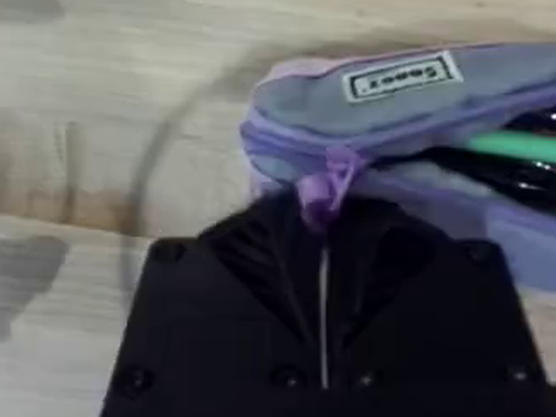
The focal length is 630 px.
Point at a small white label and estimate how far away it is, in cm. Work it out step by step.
Position in the image: (386, 79)
Edge pixels: (343, 89), (456, 65)
Apparent span = √((456 − 343)² + (89 − 65)²) = 116 px
Real span ≈ 4.0 cm
Distance = focal length × real span / apparent span = 630 × 4.0 / 116 = 21.7 cm
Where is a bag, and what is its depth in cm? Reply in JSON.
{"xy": [352, 110], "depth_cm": 21.4}
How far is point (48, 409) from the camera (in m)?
0.280
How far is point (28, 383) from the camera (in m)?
0.280
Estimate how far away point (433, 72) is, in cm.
22.1
